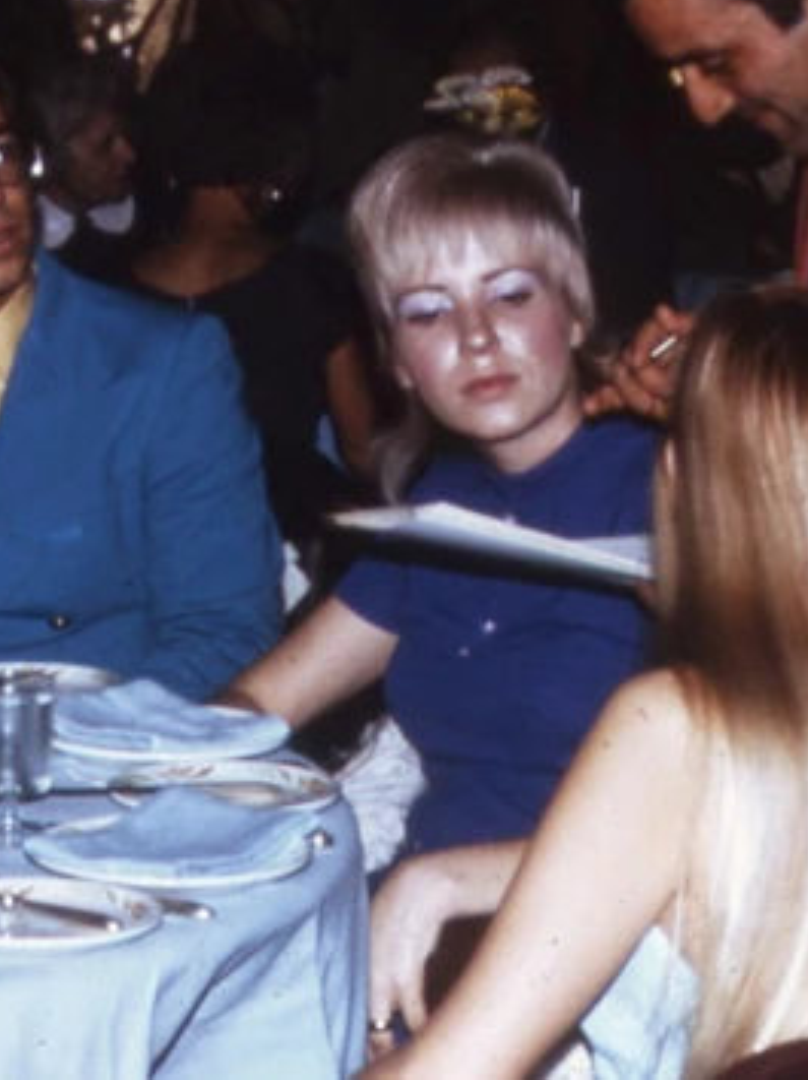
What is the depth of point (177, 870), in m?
2.191
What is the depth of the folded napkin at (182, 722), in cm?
267.4
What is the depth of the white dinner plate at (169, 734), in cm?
258.6
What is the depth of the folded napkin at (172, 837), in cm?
225.2
